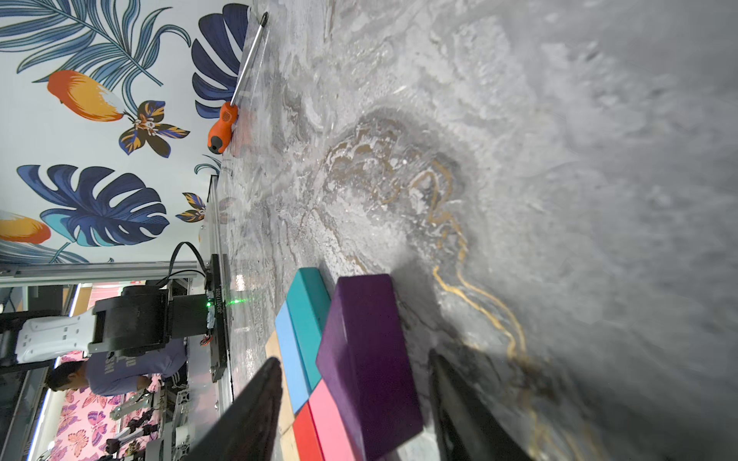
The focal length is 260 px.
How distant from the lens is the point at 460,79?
0.298 feet

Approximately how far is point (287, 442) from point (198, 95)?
1.816ft

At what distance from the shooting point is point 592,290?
6.1cm

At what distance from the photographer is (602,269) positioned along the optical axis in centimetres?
6.0

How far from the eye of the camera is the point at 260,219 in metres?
0.262

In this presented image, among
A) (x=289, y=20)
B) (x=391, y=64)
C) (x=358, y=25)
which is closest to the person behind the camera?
(x=391, y=64)

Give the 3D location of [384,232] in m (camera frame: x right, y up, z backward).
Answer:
(0.012, -0.003, -0.118)

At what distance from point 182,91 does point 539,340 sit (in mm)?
615

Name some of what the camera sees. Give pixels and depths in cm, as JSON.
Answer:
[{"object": "purple block", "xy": [367, 350], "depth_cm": 9.0}, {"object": "table", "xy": [559, 159], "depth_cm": 6.7}]

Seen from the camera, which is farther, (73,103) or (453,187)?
(73,103)

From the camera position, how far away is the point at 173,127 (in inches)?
20.28

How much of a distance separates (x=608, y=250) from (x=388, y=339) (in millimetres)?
68

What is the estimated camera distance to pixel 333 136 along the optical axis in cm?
15.7

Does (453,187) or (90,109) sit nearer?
(453,187)

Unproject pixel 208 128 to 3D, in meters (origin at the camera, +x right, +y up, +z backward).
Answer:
(-0.313, 0.190, -0.540)

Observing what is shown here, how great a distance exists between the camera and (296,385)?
152mm

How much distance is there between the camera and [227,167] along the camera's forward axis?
1.497ft

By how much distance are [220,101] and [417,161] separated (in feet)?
1.801
